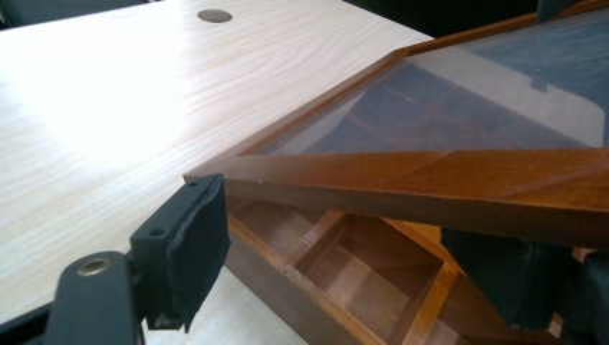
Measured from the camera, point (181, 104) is 12.0 inches away.
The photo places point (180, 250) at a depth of 2.7 inches.
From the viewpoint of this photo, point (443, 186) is 2.8 inches away.
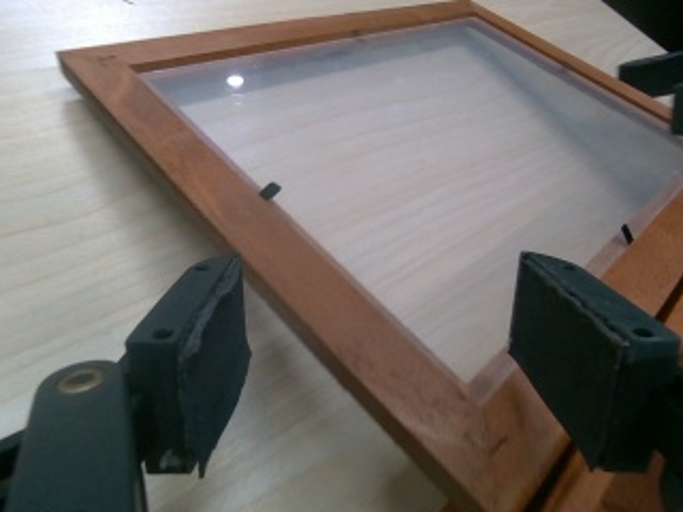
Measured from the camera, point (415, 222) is 7.6 inches away.
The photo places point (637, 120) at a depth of 10.7 inches.
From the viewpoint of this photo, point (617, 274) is 6.2 inches away.
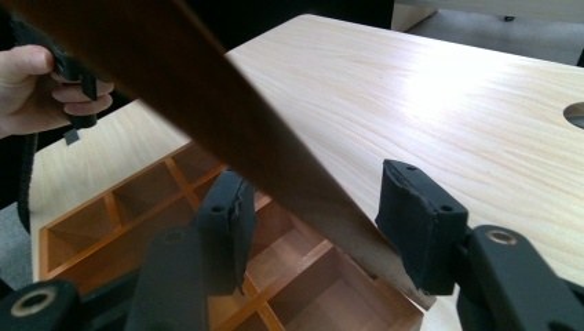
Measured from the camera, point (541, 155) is 10.7 inches away.
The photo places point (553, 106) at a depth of 12.3 inches.
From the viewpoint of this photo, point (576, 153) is 10.5 inches away.
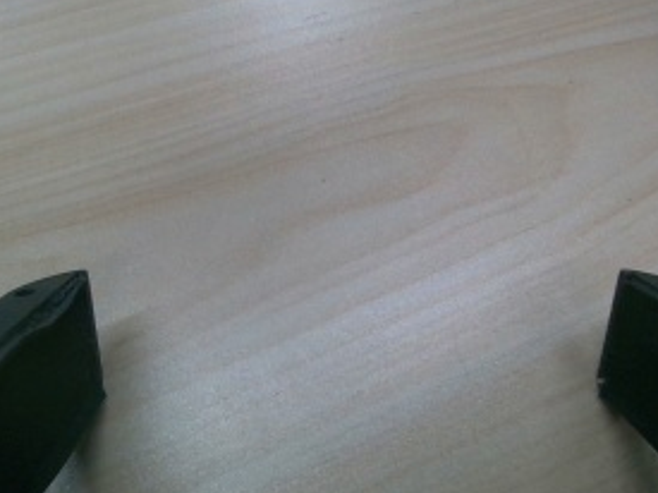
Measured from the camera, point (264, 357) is 4.0 inches away.
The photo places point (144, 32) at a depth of 5.5 inches.
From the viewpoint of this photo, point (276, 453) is 3.6 inches away.
